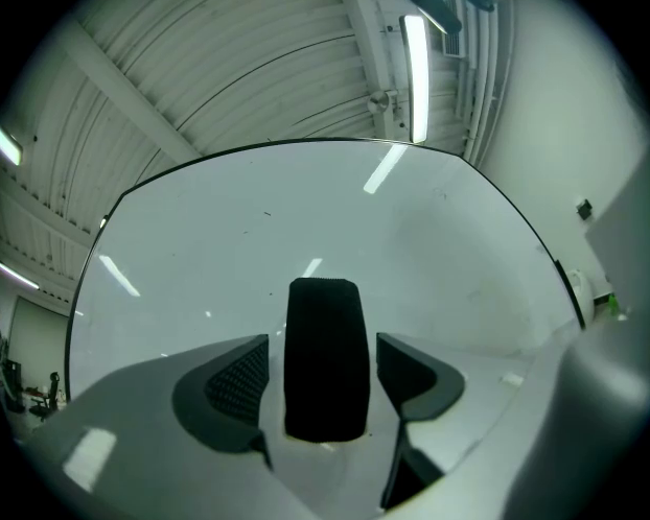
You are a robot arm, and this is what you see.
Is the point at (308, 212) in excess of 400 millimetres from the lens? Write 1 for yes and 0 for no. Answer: 0
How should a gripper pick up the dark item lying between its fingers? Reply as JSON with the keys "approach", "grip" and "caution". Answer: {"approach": "keep one finger on each side of the item", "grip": "close evenly on its two long sides", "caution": "use gentle force and avoid scraping the surface underneath"}
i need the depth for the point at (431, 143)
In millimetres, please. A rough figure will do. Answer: roughly 1457 millimetres
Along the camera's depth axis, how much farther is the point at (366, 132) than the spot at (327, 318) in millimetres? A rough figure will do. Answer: roughly 1137 millimetres
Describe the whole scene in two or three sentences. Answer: A fisheye view shows a gripper with two dark-padded fingers over a glossy white surface, with a black, roughly rectangular object between them. Overhead is a white ribbed ceiling with beams and bright strip lights, which reflect off the surface. An office-style chair can be seen at the left edge, and a pale wall rises on the right.
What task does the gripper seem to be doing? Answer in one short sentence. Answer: It seems to be getting ready to grasp a black, roughly rectangular object.
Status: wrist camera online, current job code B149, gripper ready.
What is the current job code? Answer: B149
